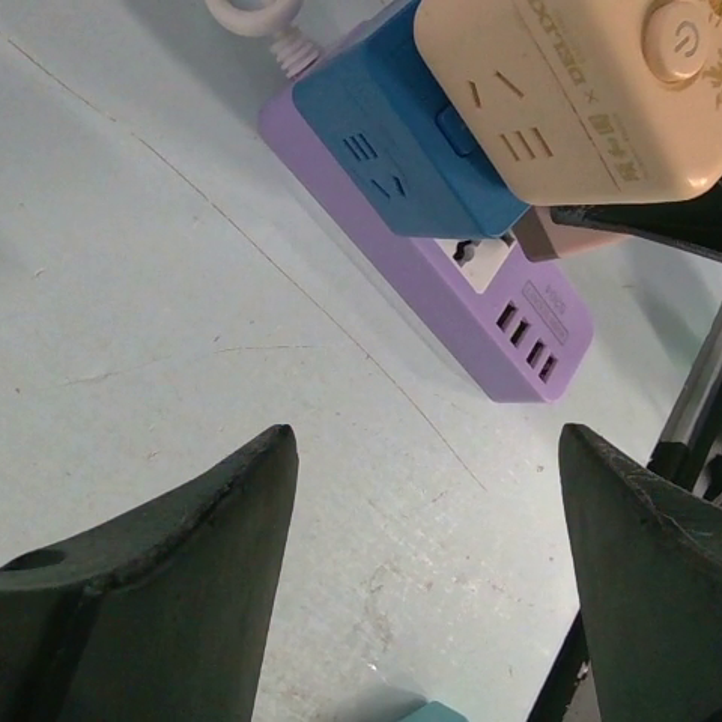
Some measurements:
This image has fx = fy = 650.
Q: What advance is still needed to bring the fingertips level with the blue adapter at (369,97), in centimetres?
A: Looks like 8.2cm.
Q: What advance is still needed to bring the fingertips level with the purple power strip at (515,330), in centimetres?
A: Looks like 9.4cm.
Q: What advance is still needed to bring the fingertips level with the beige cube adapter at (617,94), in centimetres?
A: Looks like 3.0cm.
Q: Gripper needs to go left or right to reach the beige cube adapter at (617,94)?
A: Right, I think.
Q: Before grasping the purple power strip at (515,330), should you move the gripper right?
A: Yes
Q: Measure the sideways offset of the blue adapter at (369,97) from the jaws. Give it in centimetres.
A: 1.5cm to the left, roughly.
